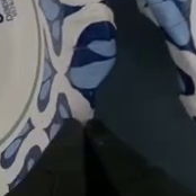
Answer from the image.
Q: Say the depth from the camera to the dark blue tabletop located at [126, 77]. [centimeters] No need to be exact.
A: About 16 cm
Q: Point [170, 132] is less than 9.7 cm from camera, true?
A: No
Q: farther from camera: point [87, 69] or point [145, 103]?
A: Point [145, 103]
